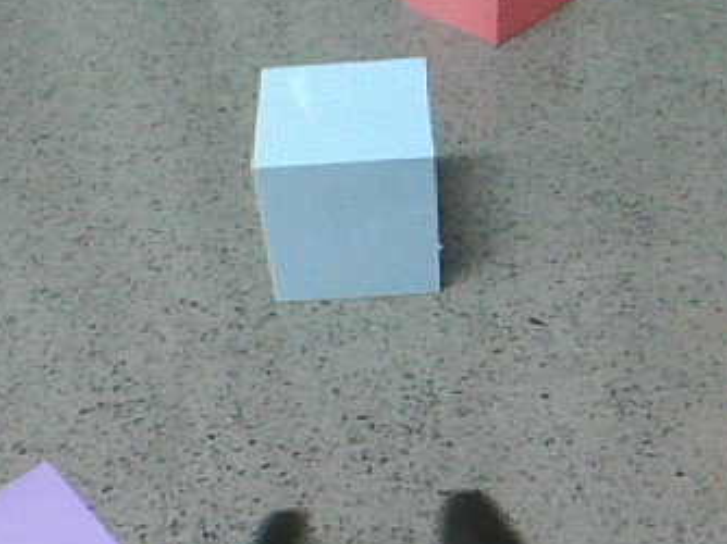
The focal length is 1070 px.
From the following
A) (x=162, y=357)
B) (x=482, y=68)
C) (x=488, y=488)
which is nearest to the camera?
(x=488, y=488)

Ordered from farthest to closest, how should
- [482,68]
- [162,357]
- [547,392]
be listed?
[482,68], [162,357], [547,392]

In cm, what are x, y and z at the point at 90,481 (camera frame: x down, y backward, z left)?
(6.5, -33.4, 8.5)

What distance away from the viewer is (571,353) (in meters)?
0.359

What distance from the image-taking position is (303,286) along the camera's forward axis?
38.3cm

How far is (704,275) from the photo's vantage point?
382 mm

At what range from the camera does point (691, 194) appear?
1.361 feet

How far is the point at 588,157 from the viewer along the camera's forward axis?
0.437 metres

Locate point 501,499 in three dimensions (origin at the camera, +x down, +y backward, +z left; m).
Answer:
(0.068, -0.318, -0.041)

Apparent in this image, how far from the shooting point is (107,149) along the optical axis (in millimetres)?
465

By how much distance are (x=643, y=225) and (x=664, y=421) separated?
9.5 centimetres

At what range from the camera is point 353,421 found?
13.55 inches

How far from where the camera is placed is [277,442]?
1.115 ft

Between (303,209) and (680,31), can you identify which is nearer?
(303,209)

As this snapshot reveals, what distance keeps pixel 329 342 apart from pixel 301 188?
2.21 inches

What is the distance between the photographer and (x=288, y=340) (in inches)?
14.68

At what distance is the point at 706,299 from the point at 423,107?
4.67 inches

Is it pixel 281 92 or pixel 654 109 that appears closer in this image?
pixel 281 92

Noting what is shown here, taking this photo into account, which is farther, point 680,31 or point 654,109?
point 680,31

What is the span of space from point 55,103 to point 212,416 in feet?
0.696

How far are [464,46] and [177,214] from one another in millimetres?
167

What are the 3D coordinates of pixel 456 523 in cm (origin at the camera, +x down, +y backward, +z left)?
(2.5, -10.7, -0.9)

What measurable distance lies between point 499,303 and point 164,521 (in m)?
0.138
